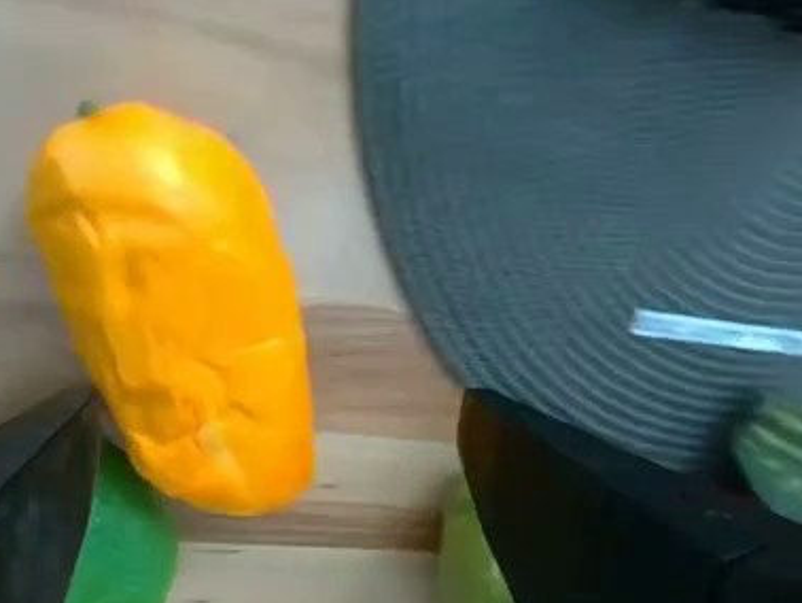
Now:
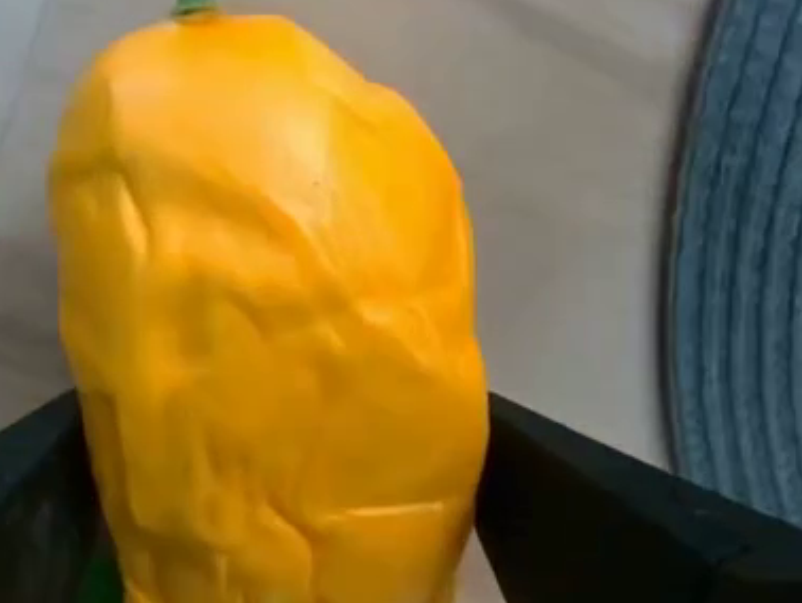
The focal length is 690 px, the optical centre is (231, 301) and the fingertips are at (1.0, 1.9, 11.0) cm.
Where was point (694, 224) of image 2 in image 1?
[375, 144]
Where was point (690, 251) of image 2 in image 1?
[378, 161]
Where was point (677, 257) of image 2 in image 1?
[373, 166]
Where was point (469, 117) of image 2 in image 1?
[226, 103]
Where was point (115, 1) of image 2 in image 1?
out of view
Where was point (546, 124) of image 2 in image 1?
[274, 101]
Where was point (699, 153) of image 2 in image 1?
[366, 103]
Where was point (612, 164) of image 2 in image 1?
[318, 118]
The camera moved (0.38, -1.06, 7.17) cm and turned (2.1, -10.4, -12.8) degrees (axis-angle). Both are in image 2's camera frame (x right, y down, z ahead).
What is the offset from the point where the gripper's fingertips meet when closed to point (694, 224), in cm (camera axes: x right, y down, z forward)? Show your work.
In image 1: (375, 144)
Lens distortion: small
With the camera's turn undone = (375, 144) rotated by (-2.1, 10.4, 12.8) degrees = (541, 214)
Disparity in x = 541 − 694 = -153 px
Pixels from centre = 541 − 231 = 310 px
Depth = (focal length × move right − pixels from centre × move ahead) ÷ disparity = (690 × 0.38 − 310 × 7.17) ÷ (-153) = (262.2 − 2222.7) ÷ (-153) = -1960.5 ÷ (-153) = 12.8 cm
Right of the camera = (x − centre x) × depth ÷ focal length = (694 − 231) × 12.8 ÷ 690 = 8.6 cm
Down from the camera = (y − centre y) × depth ÷ focal length = (224 − 301) × 12.8 ÷ 690 = -1.4 cm
From the fingertips = (right, down, depth) − fingertips = (8.6, -1.4, 12.8) − (1.0, 1.9, 11.0) = (7.6, -3.3, 1.8) cm
Is that point where the fingertips would close? no
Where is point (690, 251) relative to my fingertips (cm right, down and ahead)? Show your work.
In image 1: (378, 161)
Lens distortion: small
With the camera's turn undone = (378, 161) rotated by (-2.1, 10.4, 12.8) degrees = (540, 232)
Disparity in x = 540 − 690 = -150 px
Pixels from centre = 540 − 231 = 309 px
Depth = (focal length × move right − pixels from centre × move ahead) ÷ disparity = (690 × 0.38 − 309 × 7.17) ÷ (-150) = (262.2 − 2215.53) ÷ (-150) = -1953.33 ÷ (-150) = 13.0 cm
Right of the camera = (x − centre x) × depth ÷ focal length = (690 − 231) × 13.0 ÷ 690 = 8.6 cm
Down from the camera = (y − centre y) × depth ÷ focal length = (251 − 301) × 13.0 ÷ 690 = -0.9 cm
From the fingertips = (right, down, depth) − fingertips = (8.6, -0.9, 13.0) − (1.0, 1.9, 11.0) = (7.6, -2.8, 2.0) cm
Is that point where the fingertips would close? no
